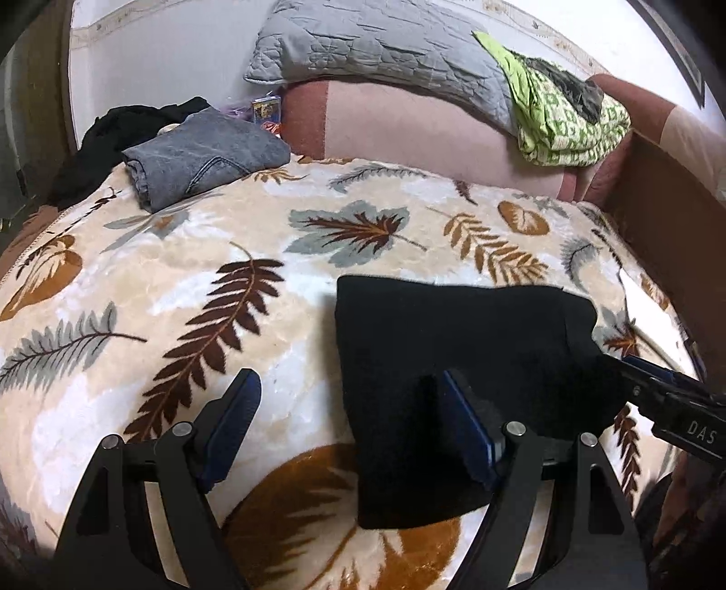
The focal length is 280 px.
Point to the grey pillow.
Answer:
(386,46)

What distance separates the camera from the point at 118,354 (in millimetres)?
152

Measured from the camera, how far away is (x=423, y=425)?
11.4 cm

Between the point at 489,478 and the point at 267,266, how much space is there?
232 mm

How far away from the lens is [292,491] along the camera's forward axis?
0.397 feet

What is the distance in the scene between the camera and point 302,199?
35.0cm

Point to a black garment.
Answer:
(114, 132)

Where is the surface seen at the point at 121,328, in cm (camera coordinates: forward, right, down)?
(16.7, -18.1, 2.6)

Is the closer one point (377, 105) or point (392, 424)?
point (392, 424)

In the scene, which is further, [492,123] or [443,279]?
[492,123]

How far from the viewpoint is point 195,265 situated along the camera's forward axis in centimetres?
23.1

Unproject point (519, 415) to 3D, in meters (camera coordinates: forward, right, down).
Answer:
(0.115, 0.089, 0.062)

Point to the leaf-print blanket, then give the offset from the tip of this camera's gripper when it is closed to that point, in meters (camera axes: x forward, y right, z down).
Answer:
(191,291), offset (0.080, -0.134, -0.039)

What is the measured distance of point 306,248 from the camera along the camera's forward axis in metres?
0.27

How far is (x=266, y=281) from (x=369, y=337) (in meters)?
0.12

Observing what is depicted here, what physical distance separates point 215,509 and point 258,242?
23.9 cm

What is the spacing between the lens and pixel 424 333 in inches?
5.83

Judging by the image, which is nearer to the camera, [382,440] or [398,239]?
[382,440]

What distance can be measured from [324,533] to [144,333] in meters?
0.18

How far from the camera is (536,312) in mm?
162
